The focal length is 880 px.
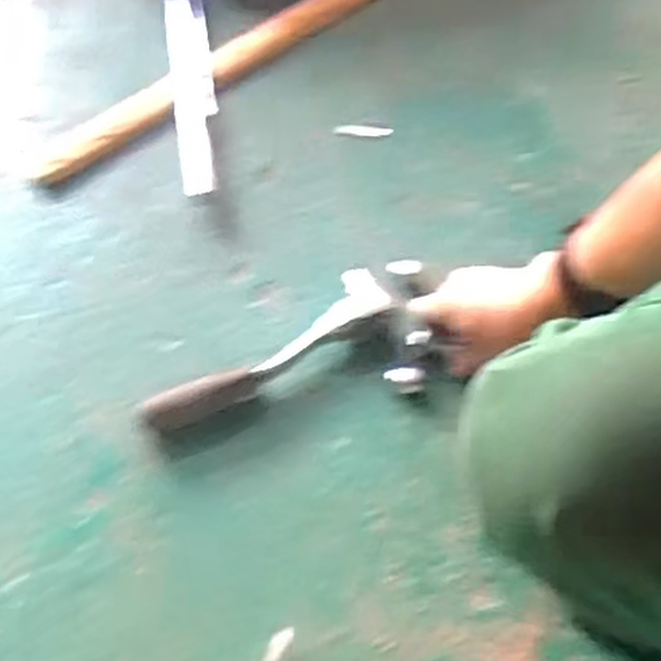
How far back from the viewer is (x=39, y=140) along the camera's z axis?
3.006 ft

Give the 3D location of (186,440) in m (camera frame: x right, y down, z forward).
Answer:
(-0.121, 0.091, 0.738)

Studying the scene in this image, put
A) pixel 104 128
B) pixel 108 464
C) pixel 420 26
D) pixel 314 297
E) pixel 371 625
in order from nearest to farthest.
pixel 371 625 → pixel 108 464 → pixel 314 297 → pixel 104 128 → pixel 420 26

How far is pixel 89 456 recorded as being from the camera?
74.8 centimetres

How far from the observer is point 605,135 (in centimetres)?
93.3

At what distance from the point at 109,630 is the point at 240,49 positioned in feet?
2.055

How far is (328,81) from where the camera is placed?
96.0cm

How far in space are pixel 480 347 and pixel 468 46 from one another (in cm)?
47.6

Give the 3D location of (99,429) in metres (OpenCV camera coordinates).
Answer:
(-0.202, 0.085, 0.758)

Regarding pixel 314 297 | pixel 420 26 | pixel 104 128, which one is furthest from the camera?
pixel 420 26

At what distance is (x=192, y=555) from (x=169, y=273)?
10.62 inches

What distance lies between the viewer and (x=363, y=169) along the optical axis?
0.907 m

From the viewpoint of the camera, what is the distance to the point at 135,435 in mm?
748

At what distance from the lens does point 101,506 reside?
0.723m

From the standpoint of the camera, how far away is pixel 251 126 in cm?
91.3

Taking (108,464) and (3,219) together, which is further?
(3,219)

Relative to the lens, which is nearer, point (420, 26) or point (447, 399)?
point (447, 399)

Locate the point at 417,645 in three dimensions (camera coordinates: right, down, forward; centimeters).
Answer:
(6.2, 22.8, 66.2)

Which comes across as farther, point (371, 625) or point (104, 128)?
point (104, 128)

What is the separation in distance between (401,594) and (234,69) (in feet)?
1.923

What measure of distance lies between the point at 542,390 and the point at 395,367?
40.3cm

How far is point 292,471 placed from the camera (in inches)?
28.79

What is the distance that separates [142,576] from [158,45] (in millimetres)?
587
